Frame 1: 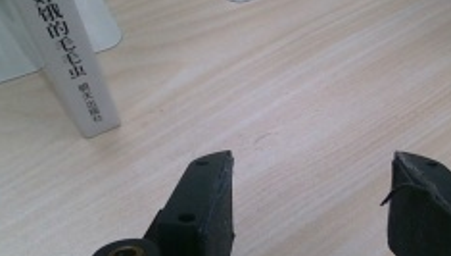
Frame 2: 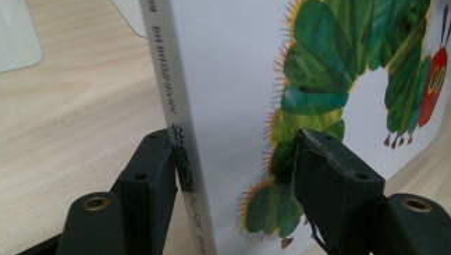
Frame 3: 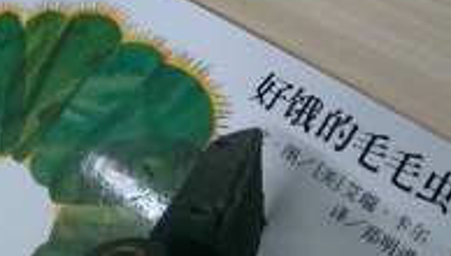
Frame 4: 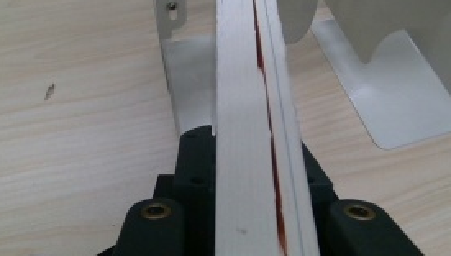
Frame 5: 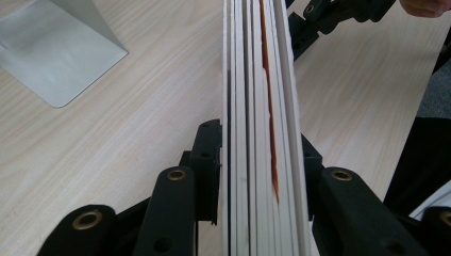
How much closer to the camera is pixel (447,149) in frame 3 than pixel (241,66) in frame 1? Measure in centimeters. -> 11.2 centimetres
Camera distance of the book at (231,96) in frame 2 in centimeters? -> around 7.9 centimetres
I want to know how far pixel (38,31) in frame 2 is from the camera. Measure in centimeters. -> around 19.9 centimetres
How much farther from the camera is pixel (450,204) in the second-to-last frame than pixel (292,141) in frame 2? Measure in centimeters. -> 16.4 centimetres
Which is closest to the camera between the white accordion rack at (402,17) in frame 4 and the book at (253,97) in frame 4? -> the book
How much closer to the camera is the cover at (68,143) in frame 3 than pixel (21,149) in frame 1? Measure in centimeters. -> 3.3 centimetres
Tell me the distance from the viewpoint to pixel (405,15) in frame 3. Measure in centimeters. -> around 12.1 centimetres
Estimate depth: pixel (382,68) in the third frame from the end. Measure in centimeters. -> around 12.0 centimetres
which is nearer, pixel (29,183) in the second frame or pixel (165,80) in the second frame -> pixel (165,80) in the second frame
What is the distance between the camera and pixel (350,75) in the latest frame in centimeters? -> around 23.6 centimetres
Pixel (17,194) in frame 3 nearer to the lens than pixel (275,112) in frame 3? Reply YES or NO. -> NO
